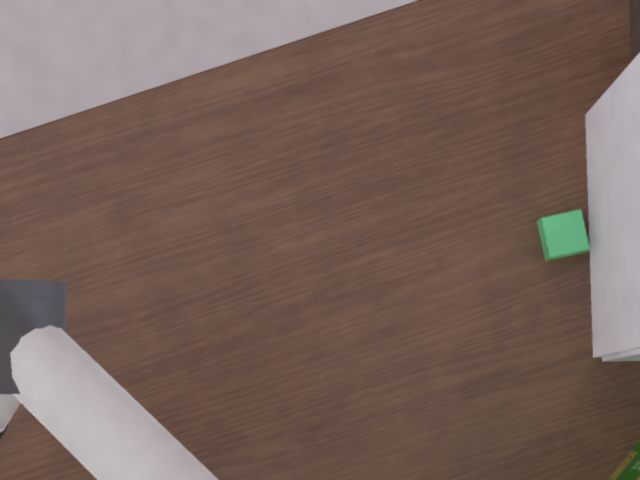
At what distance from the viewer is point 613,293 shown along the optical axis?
163.7 cm

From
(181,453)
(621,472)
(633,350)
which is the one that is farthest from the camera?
(621,472)

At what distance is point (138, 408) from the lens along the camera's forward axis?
4.435 ft

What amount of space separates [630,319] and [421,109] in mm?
320

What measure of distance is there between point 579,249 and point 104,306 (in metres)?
0.40

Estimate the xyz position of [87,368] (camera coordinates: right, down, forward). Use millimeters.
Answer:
(-151, 83, 1368)

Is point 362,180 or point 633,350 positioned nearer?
point 633,350

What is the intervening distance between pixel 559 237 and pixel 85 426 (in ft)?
1.78

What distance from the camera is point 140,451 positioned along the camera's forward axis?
51.99 inches

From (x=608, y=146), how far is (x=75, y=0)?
125.2 cm

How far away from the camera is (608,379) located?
1764 mm

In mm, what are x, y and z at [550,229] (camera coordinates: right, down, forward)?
(190, -9, 1740)

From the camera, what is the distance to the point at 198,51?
9.004 ft

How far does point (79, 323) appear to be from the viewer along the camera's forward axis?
176.7 centimetres

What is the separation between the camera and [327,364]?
1.76 m

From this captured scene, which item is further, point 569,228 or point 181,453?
point 569,228

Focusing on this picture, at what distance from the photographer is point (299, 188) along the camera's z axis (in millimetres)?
1777

